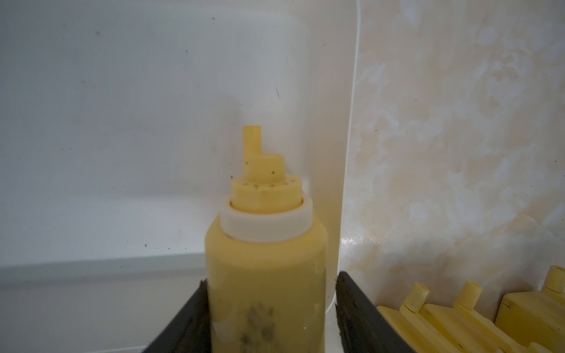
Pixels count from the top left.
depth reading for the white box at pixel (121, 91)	0.12 meters
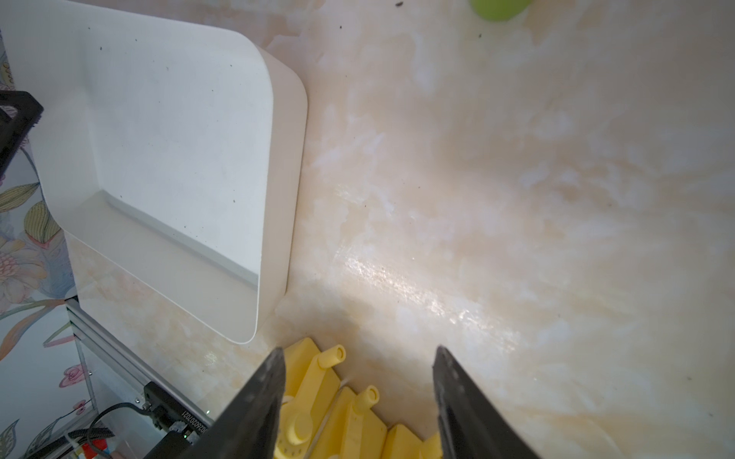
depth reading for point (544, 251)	0.13 meters
